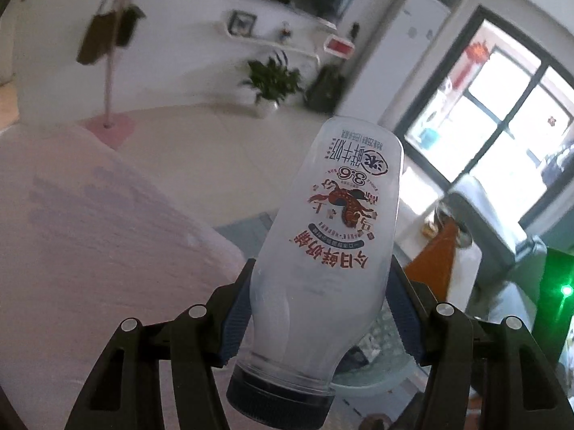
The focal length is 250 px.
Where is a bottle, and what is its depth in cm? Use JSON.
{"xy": [319, 278], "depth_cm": 9.1}
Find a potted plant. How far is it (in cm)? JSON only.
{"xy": [274, 81], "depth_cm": 164.9}
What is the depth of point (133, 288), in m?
0.115
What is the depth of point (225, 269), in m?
0.160
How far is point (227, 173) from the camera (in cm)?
127.3
